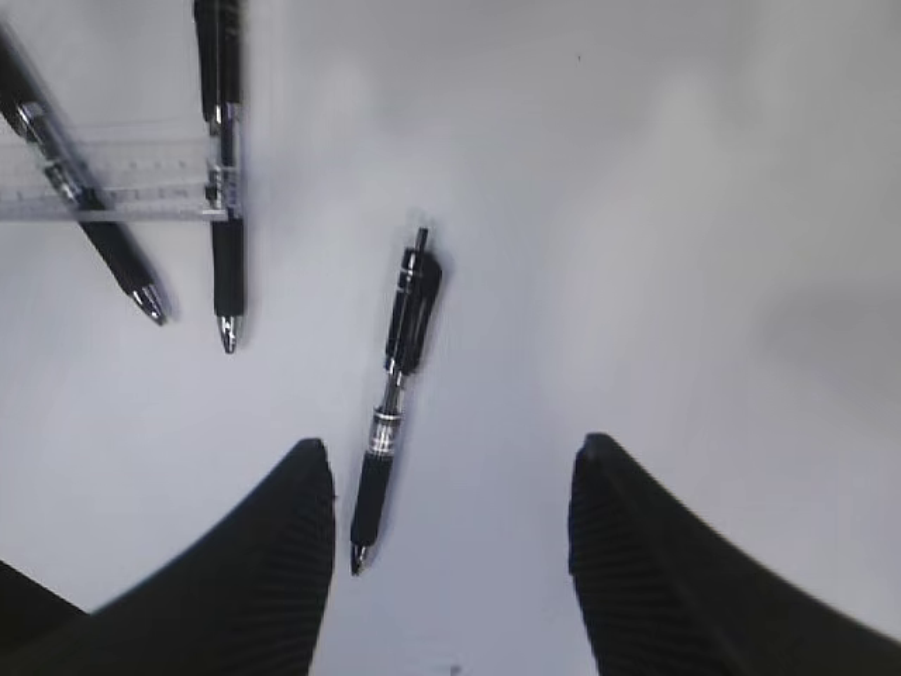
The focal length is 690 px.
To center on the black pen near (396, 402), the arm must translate left.
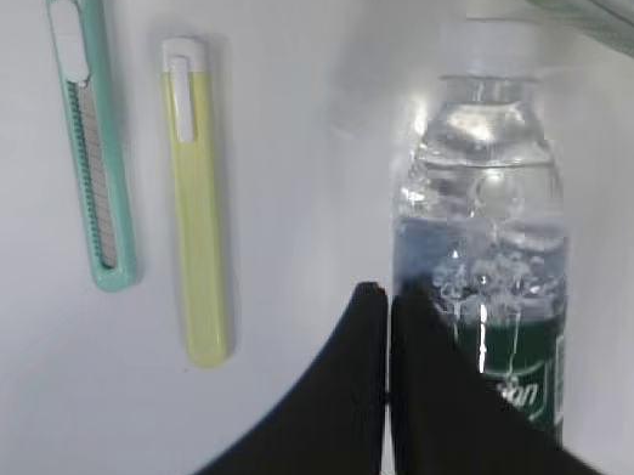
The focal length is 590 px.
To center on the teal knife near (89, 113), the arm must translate left.
